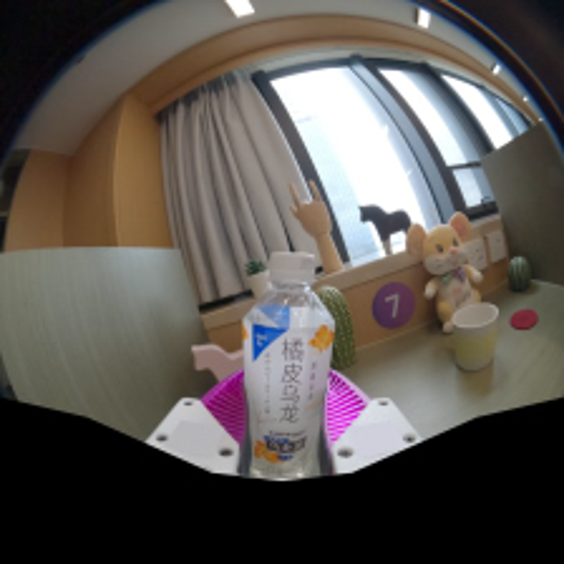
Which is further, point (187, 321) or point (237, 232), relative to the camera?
point (237, 232)

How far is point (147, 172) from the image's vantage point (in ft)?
2.778

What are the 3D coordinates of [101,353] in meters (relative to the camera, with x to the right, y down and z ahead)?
(-0.302, 0.121, 0.255)

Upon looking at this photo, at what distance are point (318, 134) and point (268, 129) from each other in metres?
0.353

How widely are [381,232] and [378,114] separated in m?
1.099

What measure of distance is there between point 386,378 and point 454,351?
152 mm

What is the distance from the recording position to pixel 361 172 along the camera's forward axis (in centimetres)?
105.0

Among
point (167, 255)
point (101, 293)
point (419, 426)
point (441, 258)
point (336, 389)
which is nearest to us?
point (336, 389)

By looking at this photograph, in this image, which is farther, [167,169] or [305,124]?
[305,124]

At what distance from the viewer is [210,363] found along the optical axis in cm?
43.1

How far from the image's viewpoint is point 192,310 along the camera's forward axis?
1.854 feet

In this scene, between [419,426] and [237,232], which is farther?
[237,232]

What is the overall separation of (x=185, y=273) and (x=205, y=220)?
31.5cm

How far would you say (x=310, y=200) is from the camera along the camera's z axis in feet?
2.823

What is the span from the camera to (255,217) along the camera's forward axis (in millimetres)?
832

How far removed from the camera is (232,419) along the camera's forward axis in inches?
3.36

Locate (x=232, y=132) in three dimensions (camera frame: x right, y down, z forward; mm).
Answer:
(-233, -700, 841)

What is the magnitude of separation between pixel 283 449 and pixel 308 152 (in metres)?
1.145

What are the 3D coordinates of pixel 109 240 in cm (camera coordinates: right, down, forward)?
(-66.3, -15.6, 63.4)

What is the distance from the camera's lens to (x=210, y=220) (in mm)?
806

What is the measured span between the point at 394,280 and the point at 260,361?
18.72 inches

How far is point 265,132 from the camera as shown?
86.8 cm

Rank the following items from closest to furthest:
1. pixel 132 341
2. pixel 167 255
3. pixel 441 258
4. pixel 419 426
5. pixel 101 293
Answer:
pixel 419 426 → pixel 101 293 → pixel 132 341 → pixel 441 258 → pixel 167 255
